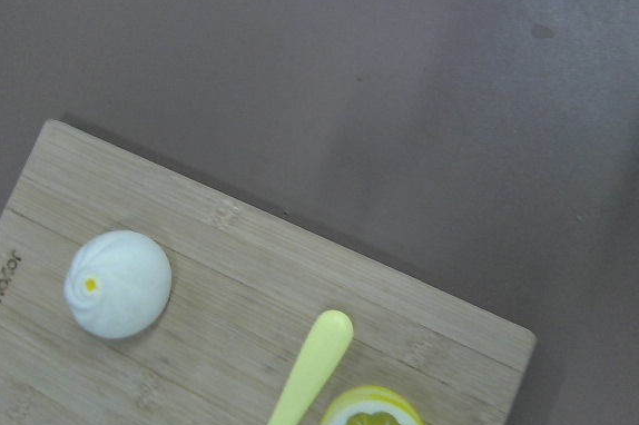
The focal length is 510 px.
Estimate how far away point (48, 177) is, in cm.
33.1
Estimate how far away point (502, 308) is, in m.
0.290
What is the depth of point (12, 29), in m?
0.375
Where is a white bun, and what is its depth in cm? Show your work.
Location: (116, 283)
Opposite edges: (118, 230), (118, 338)
Size in the image = 338 - 230 = 108 px
Physical size: about 5.9 cm
Depth = focal length * physical size / size in the image = 510 * 5.9 / 108 = 27.9 cm
